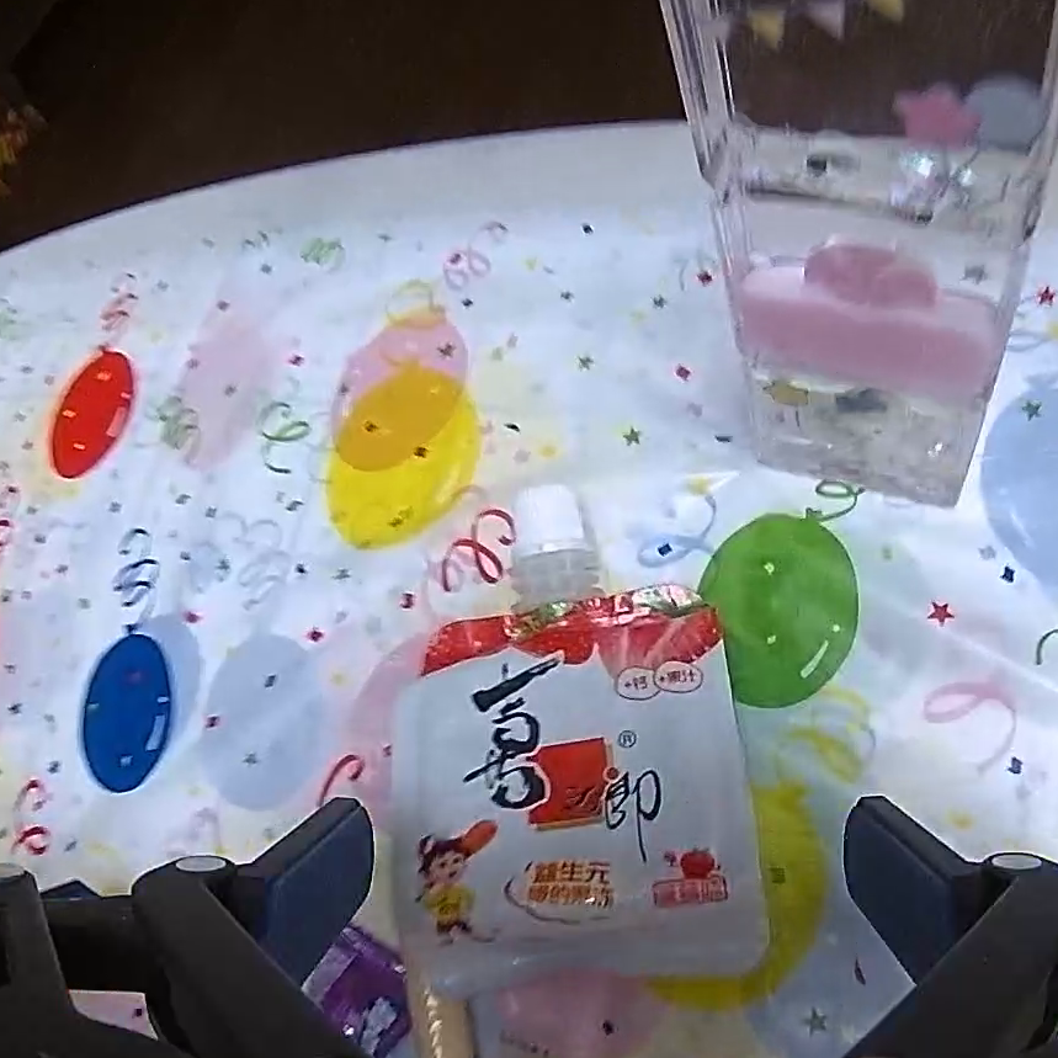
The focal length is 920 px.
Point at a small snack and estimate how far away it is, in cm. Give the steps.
Location: (574, 819)
Edge pixels: (394, 750), (735, 723)
Size in pixels = sqrt((735 - 394)**2 + (750 - 723)**2) = 342 px
Physical size ~ 6.8 cm
Distance = focal length * physical size / size in pixels = 920 * 6.8 / 342 = 18.3 cm
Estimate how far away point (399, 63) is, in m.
1.362
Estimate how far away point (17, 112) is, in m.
1.564
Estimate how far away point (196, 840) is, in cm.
21.6
